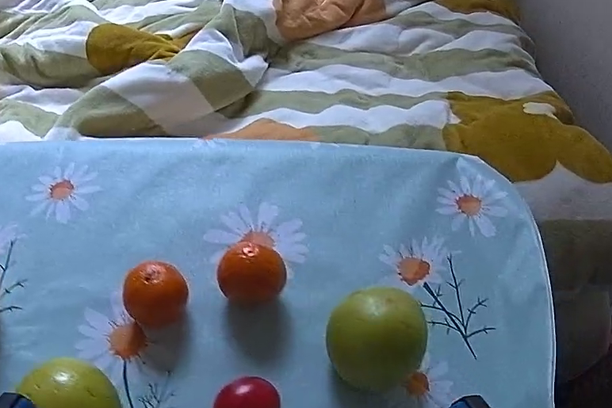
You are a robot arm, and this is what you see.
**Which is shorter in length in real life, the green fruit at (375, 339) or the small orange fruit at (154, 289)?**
The small orange fruit.

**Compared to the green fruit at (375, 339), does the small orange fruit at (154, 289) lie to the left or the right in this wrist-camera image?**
Left.

